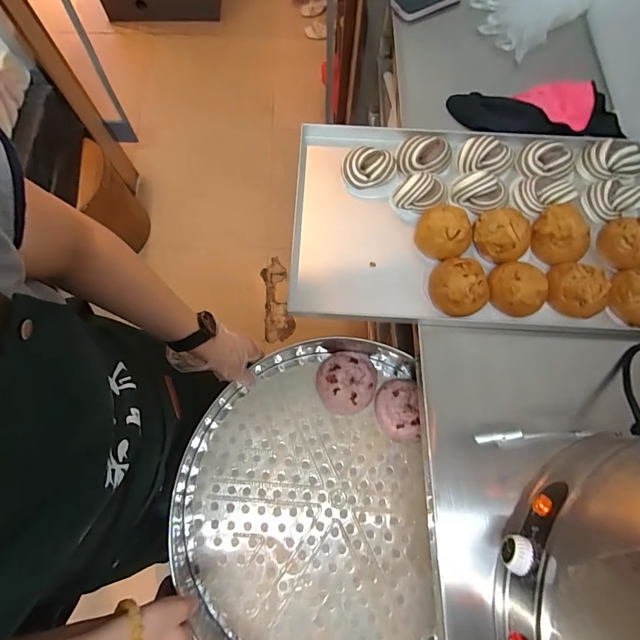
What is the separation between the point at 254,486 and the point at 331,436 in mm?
156

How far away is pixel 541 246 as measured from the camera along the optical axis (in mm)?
601

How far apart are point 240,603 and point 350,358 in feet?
1.396

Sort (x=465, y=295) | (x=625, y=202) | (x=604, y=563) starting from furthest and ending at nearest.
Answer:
1. (x=625, y=202)
2. (x=465, y=295)
3. (x=604, y=563)

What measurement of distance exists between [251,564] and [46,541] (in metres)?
0.441

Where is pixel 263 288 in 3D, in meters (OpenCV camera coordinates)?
(-0.223, -0.125, 1.513)

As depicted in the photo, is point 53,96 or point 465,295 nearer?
point 465,295

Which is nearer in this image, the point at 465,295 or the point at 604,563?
the point at 604,563

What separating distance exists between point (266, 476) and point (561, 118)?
32.69 inches

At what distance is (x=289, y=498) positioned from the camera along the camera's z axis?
642 mm

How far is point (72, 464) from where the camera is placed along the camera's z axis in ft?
0.880

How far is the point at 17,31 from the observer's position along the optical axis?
1.021 m

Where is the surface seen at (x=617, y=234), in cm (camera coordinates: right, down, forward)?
(46.0, -13.3, 58.8)

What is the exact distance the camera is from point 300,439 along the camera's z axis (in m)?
0.676

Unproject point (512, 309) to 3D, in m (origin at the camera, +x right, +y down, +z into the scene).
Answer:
(0.291, -0.015, 0.573)

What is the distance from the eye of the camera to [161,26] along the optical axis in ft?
6.720

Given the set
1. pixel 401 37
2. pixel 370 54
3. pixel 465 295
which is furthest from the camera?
pixel 370 54

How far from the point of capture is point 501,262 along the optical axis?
594 millimetres

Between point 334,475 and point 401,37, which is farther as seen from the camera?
point 401,37

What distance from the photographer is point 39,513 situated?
24.3 cm

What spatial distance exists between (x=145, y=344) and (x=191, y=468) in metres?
0.222

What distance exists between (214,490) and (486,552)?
0.512 metres

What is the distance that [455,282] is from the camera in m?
0.553
